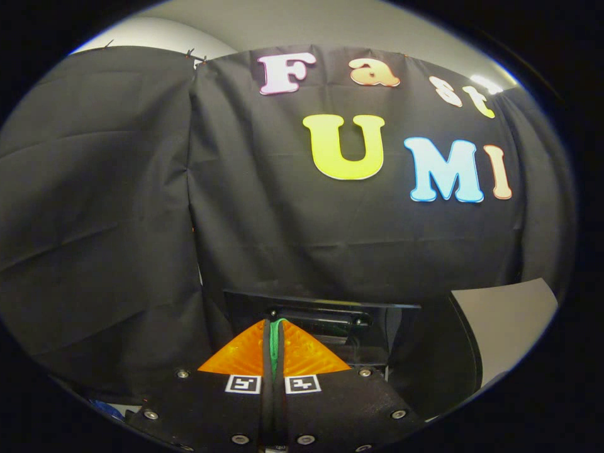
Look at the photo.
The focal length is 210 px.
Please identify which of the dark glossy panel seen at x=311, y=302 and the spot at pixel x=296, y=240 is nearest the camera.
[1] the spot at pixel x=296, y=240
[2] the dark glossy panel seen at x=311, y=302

2

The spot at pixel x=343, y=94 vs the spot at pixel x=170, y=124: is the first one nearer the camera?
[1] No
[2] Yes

1

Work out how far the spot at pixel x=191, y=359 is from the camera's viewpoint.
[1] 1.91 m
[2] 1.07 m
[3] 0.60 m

3

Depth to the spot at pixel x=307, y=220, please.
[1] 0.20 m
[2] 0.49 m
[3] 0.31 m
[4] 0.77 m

4

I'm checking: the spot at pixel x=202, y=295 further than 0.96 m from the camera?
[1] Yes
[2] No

2

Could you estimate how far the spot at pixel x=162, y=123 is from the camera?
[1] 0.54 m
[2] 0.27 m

1

